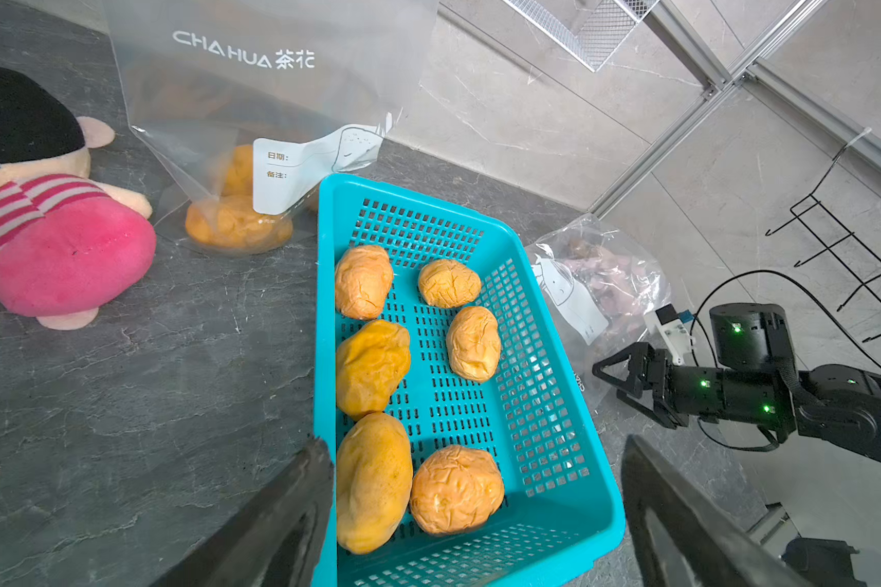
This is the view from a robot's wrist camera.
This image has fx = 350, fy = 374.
1. The bag at (261, 63) sits on which side of the fingers, left or right?
The bag at (261, 63)? left.
2. Please estimate how far the pink plush doll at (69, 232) lies ahead of the gripper tips along its pointing axis. In cm, please.
16.5 cm more.
3. Left/right offset of the pink plush doll with respect to the end effector (cm)?
Approximately 28.9 cm to the left.
4. How far above or below the gripper's pointing line is the teal basket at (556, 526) in the wrist camera image (cm)?
It's 23.7 cm down.
5. Project the fingertip-to-teal basket vector onto the approach axis: how long is it (cm)?
Still 10.9 cm.
